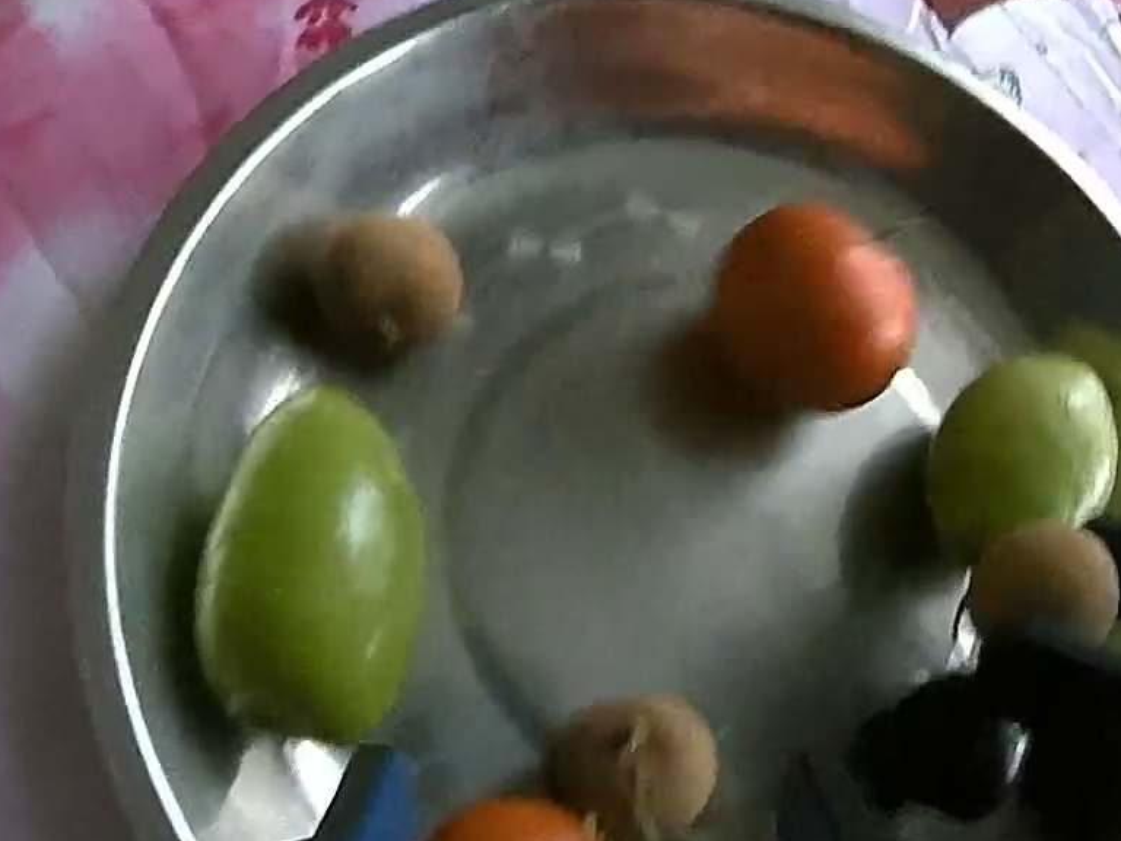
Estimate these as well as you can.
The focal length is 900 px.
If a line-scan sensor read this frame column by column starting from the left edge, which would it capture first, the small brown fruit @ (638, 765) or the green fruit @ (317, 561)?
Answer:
The green fruit
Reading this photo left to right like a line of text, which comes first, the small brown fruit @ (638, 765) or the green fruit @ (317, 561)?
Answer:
The green fruit
